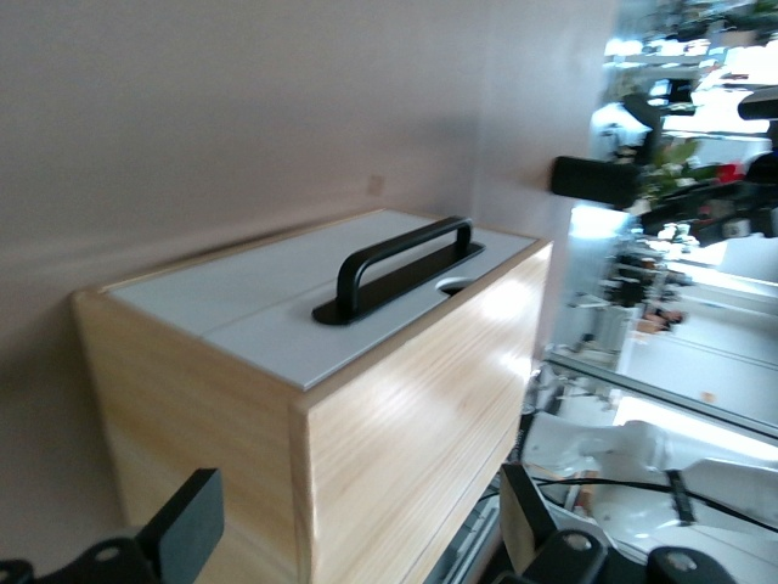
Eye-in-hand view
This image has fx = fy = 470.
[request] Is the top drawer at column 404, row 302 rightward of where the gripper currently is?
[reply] yes
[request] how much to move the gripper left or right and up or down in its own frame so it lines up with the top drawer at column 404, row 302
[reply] right 1.8 cm; up 4.5 cm
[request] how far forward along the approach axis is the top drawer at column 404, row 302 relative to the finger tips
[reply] 15.5 cm
